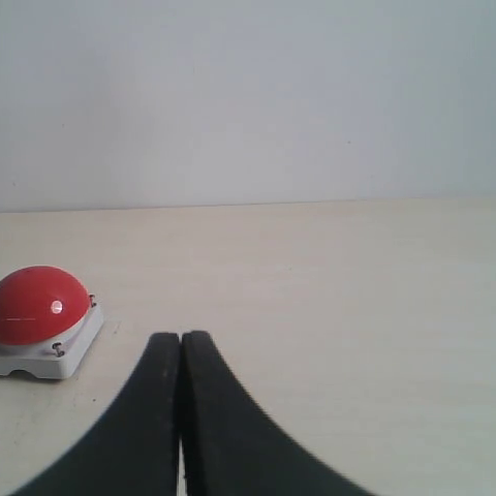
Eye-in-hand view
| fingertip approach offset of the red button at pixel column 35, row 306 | 0.258 meters |
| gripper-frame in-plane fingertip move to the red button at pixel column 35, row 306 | 0.109 meters left / 0.127 meters down |
